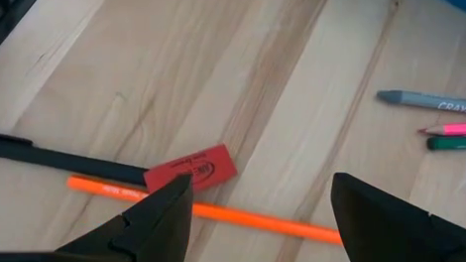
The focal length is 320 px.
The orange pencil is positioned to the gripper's left.
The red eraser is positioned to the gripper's left.
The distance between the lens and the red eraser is 7.4 inches.
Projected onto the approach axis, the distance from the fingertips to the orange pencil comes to 2.3 inches.
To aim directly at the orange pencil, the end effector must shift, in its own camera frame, down.
